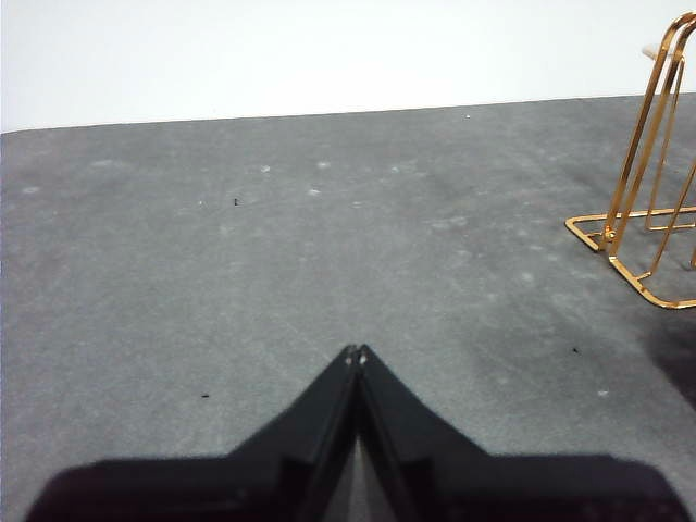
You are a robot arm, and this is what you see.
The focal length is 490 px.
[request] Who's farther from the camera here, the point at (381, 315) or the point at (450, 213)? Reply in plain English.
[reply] The point at (450, 213) sits farther back.
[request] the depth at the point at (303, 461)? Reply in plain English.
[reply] Maybe 7.1cm.
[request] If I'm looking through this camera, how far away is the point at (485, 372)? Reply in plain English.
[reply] Somewhere near 28.5cm.
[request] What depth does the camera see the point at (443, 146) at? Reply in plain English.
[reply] Maybe 59.5cm.
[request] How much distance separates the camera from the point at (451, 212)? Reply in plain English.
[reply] 45.1cm from the camera.
